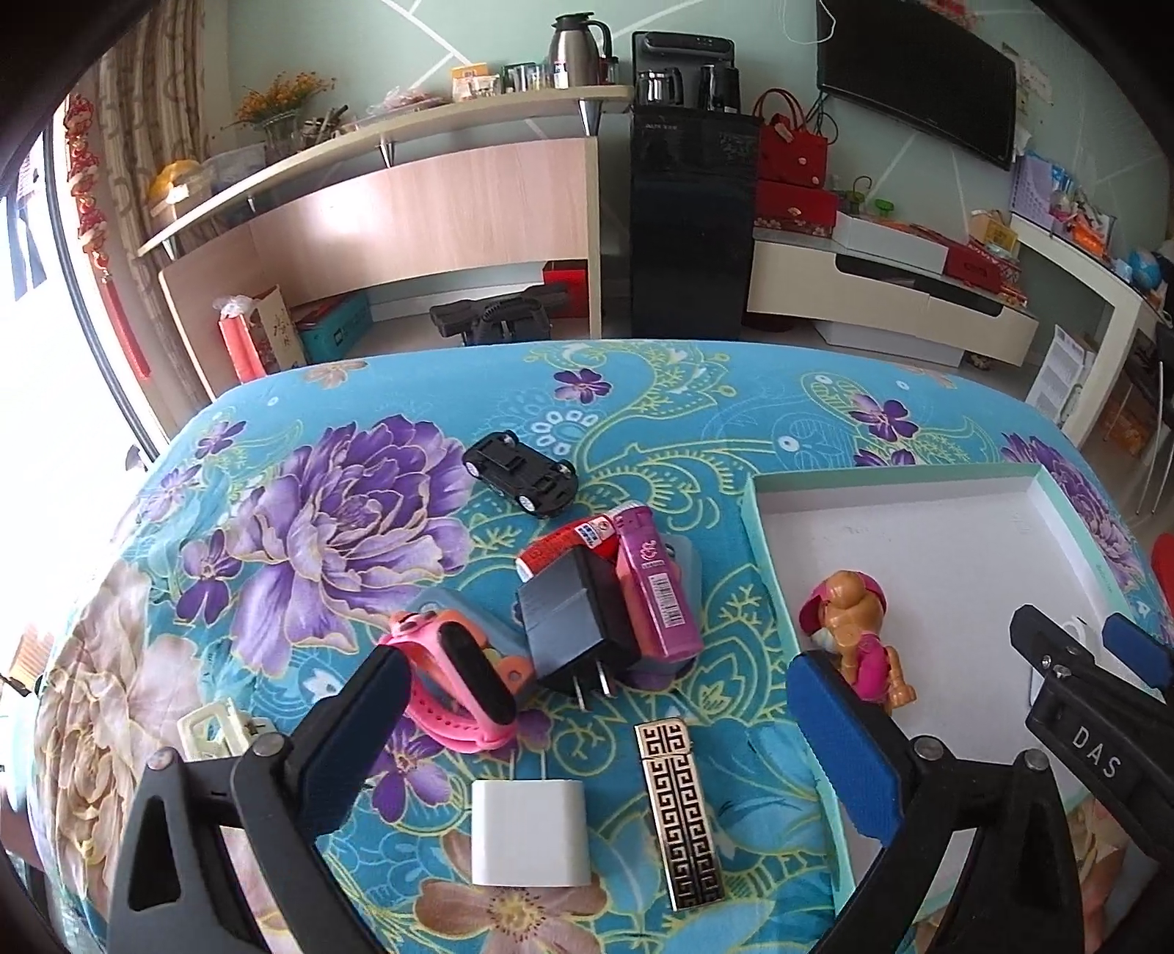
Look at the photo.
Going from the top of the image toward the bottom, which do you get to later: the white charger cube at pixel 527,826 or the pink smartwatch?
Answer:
The white charger cube.
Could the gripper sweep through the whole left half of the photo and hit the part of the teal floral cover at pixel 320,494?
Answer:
Yes.
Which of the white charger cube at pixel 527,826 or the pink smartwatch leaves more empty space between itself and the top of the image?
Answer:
The white charger cube.
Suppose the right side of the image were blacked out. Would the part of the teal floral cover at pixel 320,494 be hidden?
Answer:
No.
